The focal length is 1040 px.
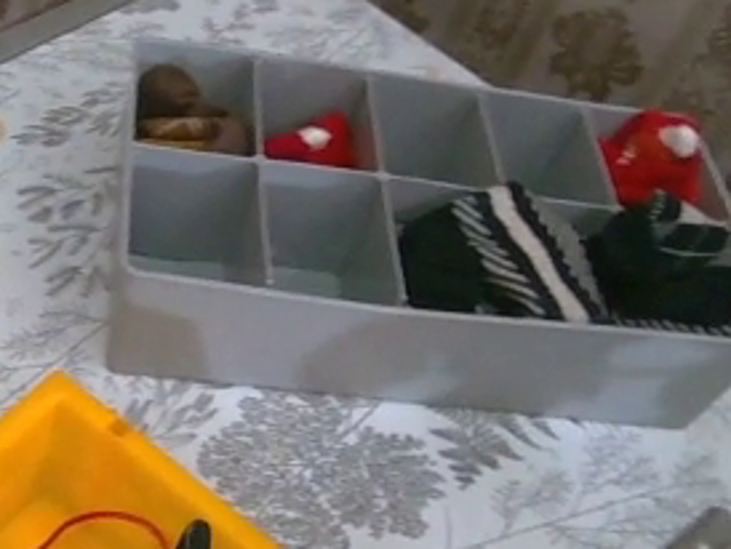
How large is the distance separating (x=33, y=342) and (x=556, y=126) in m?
0.301

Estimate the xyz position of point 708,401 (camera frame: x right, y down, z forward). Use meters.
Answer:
(0.166, 0.063, 0.548)

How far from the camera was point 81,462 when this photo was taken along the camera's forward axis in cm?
39.3

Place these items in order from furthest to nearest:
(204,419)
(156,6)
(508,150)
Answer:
(156,6) > (508,150) > (204,419)

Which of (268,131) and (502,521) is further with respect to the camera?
(268,131)

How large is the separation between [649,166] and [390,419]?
0.199m

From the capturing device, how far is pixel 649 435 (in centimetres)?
56.1

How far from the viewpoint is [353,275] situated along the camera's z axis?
0.509 meters

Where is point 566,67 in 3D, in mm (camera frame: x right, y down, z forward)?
(135, -142, 751)

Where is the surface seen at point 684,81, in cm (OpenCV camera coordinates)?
(19.9, -12.3, 70.6)

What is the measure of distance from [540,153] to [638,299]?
11.9cm

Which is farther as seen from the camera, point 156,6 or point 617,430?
point 156,6

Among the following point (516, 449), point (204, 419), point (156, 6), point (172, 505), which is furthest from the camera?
point (156, 6)

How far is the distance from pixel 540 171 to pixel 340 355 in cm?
18.0

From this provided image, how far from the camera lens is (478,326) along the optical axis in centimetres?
47.1

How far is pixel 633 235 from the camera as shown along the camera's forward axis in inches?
20.51

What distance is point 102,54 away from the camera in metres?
0.624

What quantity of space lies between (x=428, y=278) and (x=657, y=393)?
0.439 feet

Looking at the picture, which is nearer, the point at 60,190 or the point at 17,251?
the point at 17,251

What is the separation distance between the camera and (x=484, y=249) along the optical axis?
49.3cm

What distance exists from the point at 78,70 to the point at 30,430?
30.1cm

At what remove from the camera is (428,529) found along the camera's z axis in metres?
0.485

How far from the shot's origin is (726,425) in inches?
22.90
